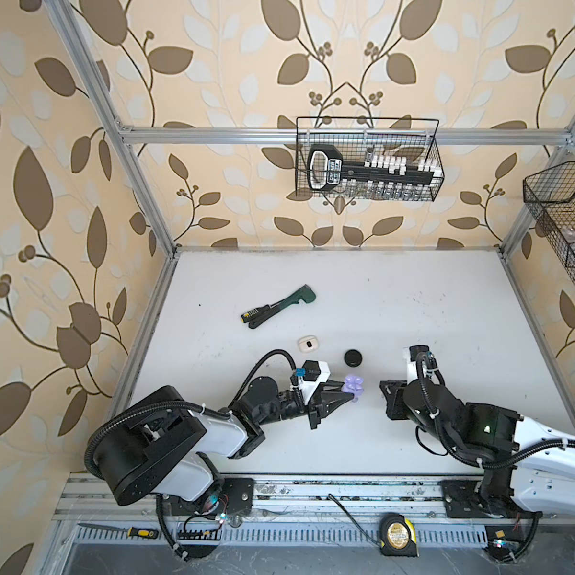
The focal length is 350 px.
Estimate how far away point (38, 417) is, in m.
0.694
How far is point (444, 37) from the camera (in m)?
0.778
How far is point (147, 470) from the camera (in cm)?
42.9
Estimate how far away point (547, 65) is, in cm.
82.1
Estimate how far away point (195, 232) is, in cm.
120.7
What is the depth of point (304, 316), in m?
1.064
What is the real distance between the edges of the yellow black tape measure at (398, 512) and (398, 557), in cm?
7.4
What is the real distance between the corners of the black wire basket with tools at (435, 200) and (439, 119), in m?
0.199
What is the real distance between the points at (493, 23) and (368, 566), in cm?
114.2
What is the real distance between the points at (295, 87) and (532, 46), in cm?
54.1
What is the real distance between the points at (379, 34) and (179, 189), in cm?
69.1
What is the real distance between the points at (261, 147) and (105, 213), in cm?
44.4
